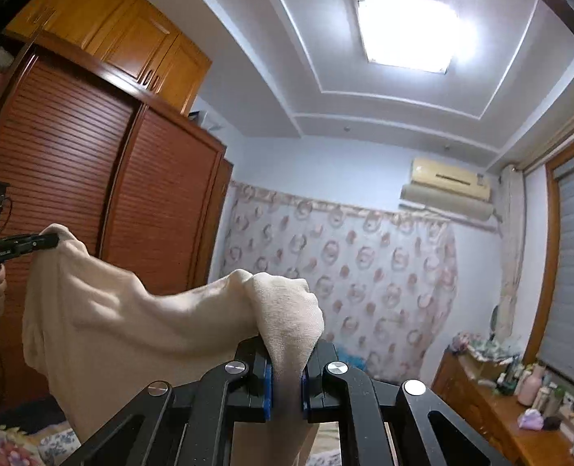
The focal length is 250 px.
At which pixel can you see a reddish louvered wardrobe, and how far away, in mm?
(103,190), 946 mm

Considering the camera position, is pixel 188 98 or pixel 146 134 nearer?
pixel 146 134

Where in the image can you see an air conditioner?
(448, 185)

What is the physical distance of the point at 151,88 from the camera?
1.11m

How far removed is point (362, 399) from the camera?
0.06m

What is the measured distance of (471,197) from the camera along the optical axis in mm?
1956

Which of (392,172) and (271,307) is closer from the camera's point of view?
(271,307)

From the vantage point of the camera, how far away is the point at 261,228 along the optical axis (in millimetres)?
2489

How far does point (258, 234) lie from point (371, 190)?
1.17 meters

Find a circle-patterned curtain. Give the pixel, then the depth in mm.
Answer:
(348,279), 2252 mm

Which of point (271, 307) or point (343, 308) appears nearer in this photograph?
point (271, 307)

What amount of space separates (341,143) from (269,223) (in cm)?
108.5

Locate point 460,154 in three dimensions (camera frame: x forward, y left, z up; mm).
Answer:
(1979, -1674, 807)

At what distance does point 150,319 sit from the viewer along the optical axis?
108mm

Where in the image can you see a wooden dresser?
(503,418)

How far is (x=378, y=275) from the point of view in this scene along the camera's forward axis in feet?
7.16

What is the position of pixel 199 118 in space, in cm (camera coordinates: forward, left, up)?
(152.8, 58.1, 78.4)

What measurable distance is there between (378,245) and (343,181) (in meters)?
0.69

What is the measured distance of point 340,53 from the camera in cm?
139.0

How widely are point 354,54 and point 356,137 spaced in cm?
103.2

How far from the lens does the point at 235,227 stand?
2556 millimetres
